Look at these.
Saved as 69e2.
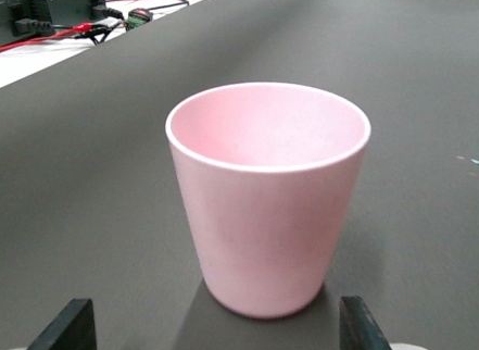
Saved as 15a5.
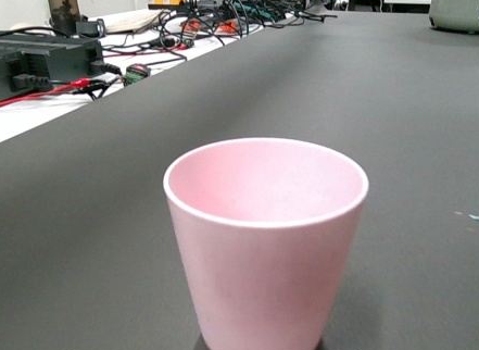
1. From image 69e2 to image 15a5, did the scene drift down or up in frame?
down
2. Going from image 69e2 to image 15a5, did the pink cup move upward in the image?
no
